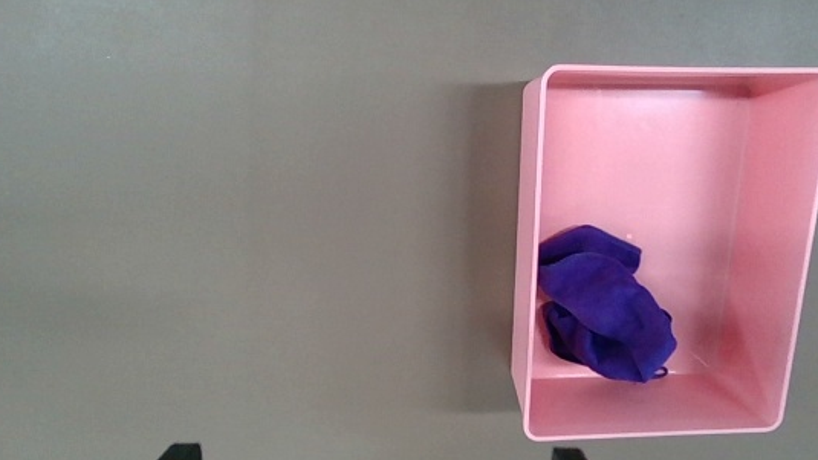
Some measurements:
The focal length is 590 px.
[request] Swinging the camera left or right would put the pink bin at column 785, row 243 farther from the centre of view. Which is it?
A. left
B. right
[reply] A.
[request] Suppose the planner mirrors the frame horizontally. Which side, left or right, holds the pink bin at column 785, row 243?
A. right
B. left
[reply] B.
